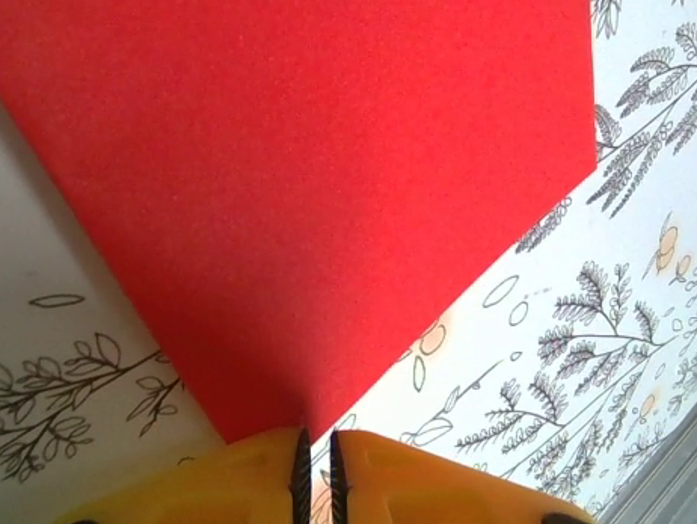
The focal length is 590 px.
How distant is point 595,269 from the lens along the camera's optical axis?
0.150 metres

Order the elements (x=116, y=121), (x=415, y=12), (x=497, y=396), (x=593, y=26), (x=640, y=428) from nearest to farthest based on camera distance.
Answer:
(x=116, y=121) → (x=415, y=12) → (x=593, y=26) → (x=497, y=396) → (x=640, y=428)

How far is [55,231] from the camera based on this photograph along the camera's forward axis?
6.3 centimetres

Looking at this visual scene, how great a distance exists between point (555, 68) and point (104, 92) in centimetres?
8.3

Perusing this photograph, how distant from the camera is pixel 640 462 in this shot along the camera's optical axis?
0.232m

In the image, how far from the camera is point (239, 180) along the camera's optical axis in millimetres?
74

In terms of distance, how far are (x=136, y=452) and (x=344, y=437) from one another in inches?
1.15

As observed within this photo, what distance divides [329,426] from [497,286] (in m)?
0.047

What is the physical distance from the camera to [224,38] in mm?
67

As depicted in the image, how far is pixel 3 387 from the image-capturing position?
0.214 ft

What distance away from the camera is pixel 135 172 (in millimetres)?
65

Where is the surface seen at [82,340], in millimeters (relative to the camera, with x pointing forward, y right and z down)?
(70, -32, 10)

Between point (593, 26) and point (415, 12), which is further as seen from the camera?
point (593, 26)

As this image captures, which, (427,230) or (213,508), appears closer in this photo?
(213,508)

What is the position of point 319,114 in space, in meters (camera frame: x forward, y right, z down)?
(0.079, -0.004, -0.020)

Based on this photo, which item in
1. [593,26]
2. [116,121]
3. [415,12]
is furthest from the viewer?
[593,26]

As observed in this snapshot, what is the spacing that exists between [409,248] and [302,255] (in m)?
0.022

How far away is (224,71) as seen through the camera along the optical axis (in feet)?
0.223

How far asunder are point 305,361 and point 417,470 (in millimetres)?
25

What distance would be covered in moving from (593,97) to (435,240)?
0.049m

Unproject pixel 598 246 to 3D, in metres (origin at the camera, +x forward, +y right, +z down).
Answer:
(0.147, 0.061, -0.004)

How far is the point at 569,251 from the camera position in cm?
13.9

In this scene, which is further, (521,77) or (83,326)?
(521,77)
